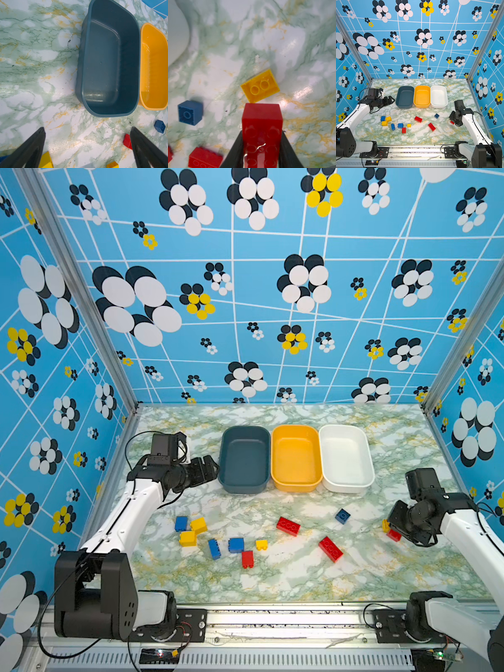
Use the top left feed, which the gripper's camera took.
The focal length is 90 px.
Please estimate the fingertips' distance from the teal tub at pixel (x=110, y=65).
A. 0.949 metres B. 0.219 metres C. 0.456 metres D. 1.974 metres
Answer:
B.
